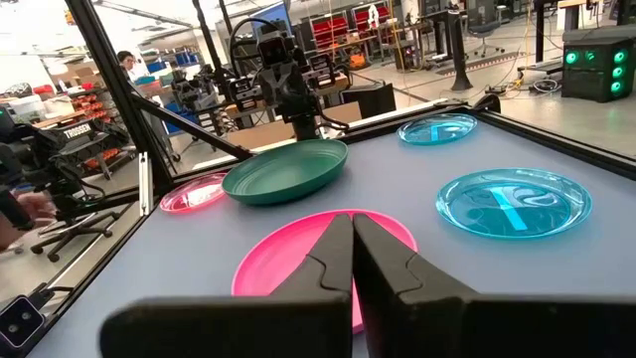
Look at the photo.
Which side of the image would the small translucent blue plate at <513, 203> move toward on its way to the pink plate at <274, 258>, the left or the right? Left
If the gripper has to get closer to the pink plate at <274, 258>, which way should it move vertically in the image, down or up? Down
